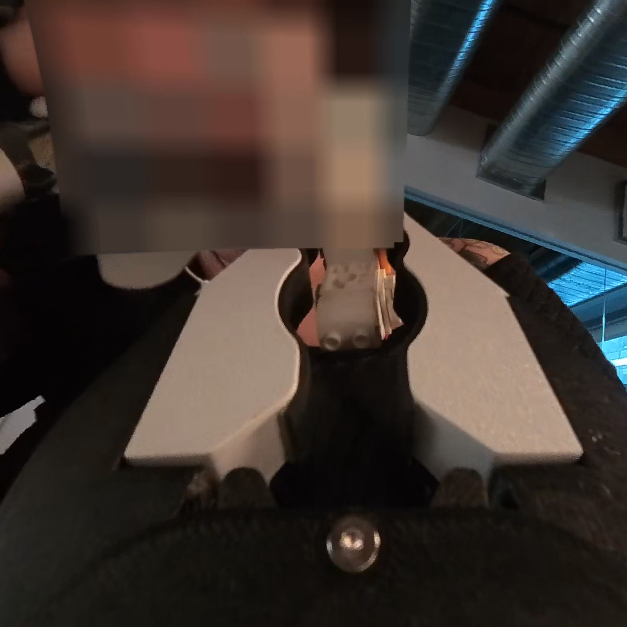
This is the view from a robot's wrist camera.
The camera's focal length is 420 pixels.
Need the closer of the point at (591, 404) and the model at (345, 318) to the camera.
point at (591, 404)
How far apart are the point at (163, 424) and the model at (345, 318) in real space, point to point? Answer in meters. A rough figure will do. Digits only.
0.06
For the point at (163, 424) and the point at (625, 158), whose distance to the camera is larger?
point at (625, 158)
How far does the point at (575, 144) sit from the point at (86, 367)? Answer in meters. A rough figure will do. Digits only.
2.62
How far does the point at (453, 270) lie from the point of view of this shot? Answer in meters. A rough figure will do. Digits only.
0.10
